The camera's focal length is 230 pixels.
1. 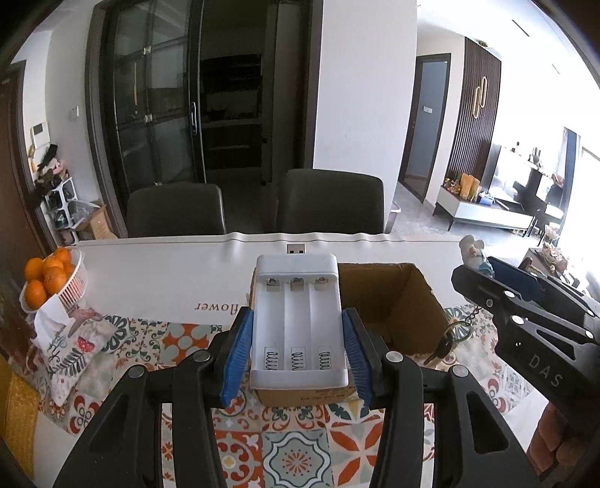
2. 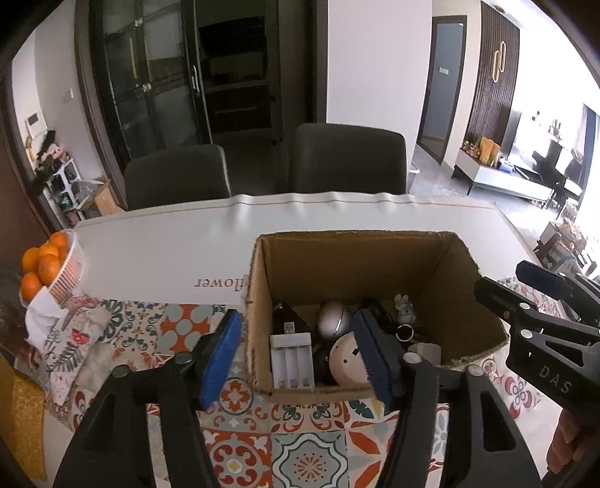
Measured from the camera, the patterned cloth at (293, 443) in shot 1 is 24.1cm away.
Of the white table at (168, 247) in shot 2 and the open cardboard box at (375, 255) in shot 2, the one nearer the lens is the open cardboard box.
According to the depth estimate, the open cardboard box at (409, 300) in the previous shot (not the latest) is 32.5cm from the camera.
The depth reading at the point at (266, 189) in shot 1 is 167.9cm.
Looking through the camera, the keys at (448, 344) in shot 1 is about 21.3cm away.
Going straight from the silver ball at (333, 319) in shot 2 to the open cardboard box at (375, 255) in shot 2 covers 9.8cm.
